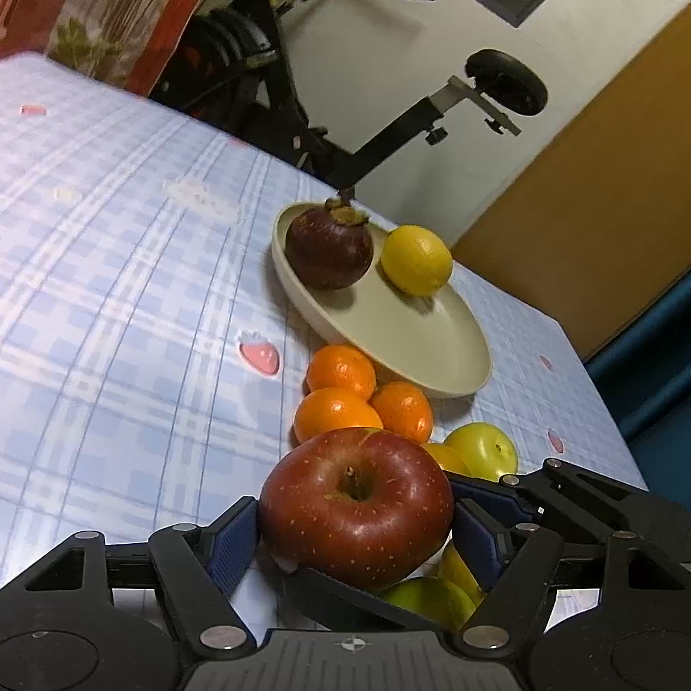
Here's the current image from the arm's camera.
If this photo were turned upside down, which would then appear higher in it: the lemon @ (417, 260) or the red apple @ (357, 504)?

The red apple

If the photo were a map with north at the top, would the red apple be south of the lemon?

Yes

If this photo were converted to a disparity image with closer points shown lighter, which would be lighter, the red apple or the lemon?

The red apple

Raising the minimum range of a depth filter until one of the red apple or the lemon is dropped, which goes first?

The red apple

